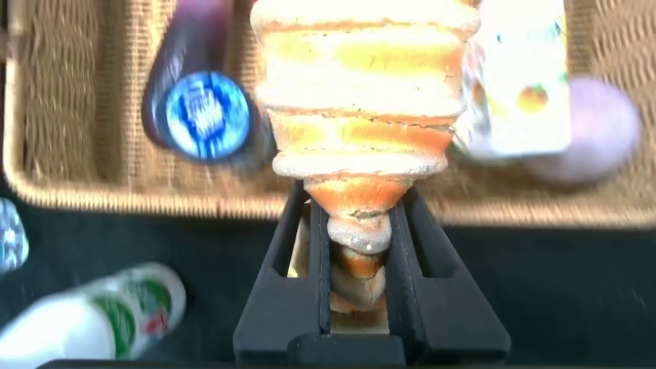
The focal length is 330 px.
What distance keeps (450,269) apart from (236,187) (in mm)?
211

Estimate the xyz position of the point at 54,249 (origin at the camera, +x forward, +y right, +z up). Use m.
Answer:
(0.268, -0.221, -0.050)

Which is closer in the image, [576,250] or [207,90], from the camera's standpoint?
[207,90]

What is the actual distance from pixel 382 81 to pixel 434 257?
0.137 feet

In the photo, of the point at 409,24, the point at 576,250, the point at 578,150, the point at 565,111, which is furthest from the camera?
the point at 576,250

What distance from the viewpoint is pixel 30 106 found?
208mm

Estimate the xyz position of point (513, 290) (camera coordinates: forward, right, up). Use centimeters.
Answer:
(25.2, 14.3, -7.8)

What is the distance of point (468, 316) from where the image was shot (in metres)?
0.063

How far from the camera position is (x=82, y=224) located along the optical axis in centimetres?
26.8

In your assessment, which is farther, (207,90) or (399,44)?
(207,90)

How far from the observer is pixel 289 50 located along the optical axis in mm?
77

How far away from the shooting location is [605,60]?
237 mm

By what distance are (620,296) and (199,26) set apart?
0.356m

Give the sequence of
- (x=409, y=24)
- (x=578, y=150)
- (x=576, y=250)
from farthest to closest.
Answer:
(x=576, y=250)
(x=578, y=150)
(x=409, y=24)

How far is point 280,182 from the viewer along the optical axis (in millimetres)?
258

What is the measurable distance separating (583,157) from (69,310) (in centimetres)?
30.4

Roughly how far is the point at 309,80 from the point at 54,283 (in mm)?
307

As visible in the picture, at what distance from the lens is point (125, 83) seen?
263 mm

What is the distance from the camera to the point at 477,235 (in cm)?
25.4

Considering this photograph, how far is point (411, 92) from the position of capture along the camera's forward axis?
7.5cm

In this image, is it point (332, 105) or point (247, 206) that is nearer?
point (332, 105)

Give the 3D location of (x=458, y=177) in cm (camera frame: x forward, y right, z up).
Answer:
(24.9, 9.9, 0.8)

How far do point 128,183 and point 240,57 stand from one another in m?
0.133
